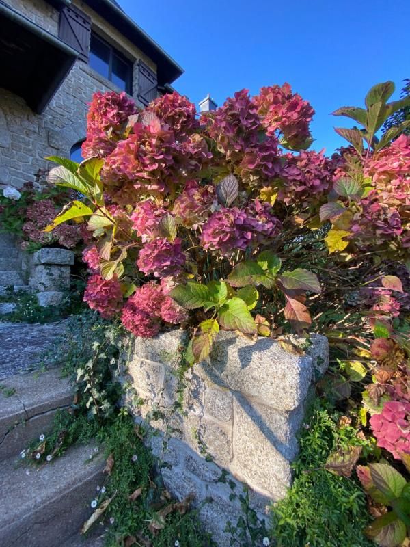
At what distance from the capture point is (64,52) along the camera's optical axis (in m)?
3.44

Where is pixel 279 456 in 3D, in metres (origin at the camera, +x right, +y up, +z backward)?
(0.25, -0.61, -0.87)

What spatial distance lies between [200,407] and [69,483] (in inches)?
24.8

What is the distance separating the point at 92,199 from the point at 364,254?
3.52 ft

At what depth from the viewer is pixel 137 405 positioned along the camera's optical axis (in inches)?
50.4

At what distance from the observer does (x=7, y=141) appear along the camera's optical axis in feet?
14.0

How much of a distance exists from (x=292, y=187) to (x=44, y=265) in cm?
336

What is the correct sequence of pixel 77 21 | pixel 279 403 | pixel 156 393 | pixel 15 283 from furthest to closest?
pixel 77 21 → pixel 15 283 → pixel 156 393 → pixel 279 403

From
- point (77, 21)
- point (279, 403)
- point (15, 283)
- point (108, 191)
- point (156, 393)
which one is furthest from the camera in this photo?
point (77, 21)

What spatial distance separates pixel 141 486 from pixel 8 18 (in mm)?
4563

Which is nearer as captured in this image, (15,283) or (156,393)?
(156,393)

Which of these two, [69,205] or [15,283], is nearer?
[69,205]

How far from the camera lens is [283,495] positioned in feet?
2.83

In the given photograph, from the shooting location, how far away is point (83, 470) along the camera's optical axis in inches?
45.0

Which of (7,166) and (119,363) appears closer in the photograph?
(119,363)

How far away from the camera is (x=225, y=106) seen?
88cm

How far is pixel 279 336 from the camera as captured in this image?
102 centimetres

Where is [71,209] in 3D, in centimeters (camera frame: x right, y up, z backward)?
(-54, 26, -105)

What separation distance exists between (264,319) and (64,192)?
3883 mm

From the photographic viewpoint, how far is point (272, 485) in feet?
2.90

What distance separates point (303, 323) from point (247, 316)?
0.23m

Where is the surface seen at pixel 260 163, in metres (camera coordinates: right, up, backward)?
(0.18, 0.36, -0.87)

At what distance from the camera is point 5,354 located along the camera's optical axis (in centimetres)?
186
